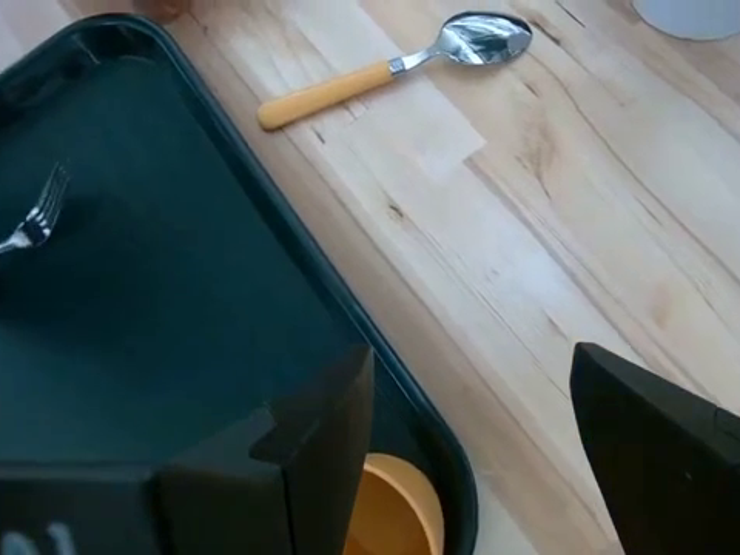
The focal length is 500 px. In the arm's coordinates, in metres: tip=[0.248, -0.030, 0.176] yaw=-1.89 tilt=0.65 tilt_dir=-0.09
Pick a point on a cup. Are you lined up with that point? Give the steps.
Cup: at (389, 509)
Going straight down, the gripper lands at: (497, 398)
Gap right in the picture ≈ -0.060 m
Gap up in the picture ≈ -0.060 m
Picture right, in the arm's axes = (cos(yaw), sin(yaw)) = (cos(-1.89), sin(-1.89)) = (-0.314, -0.949)
Picture up, in the arm's axes = (-sin(yaw), cos(yaw)) = (0.949, -0.314)
Move = gap right · picture right + gap up · picture up = -0.060 · (-0.314, -0.949) + (-0.060) · (0.949, -0.314) = (-0.038, 0.076) m
New position = tip + move = (0.248, -0.030) + (-0.038, 0.076) = (0.210, 0.046) m
Distance to move = √((-0.038)² + 0.076²) = 0.085 m
Lined up (within 0.02 m)? 0.085 ≥ 0.02, so no
